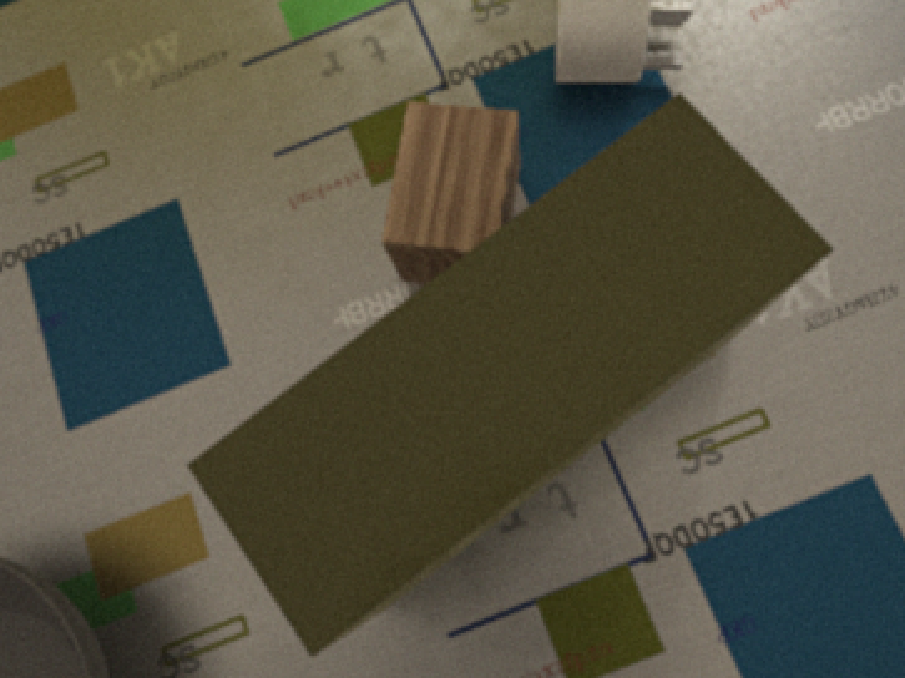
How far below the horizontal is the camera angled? Approximately 75 degrees.
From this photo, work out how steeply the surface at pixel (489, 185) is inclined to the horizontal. Approximately 1 degree.
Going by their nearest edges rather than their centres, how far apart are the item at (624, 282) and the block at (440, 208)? Approximately 1.2 cm.
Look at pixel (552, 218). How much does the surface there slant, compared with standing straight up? Approximately 90 degrees.
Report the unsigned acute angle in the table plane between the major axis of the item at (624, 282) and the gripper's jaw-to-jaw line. Approximately 37 degrees.
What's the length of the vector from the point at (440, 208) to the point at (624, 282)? Approximately 9.5 cm.
